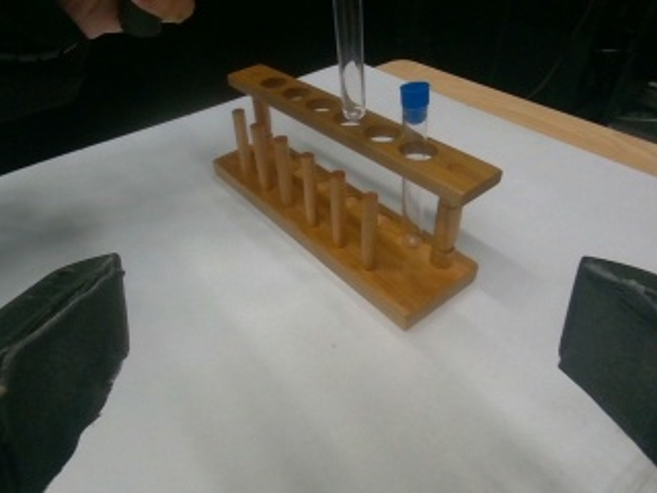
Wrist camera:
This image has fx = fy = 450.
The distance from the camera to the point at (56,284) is 0.07 m.
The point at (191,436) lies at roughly 0.23 m from the camera.
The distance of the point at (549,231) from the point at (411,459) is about 0.21 m.
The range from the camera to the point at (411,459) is 0.22 m.
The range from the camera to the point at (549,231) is 0.34 m.
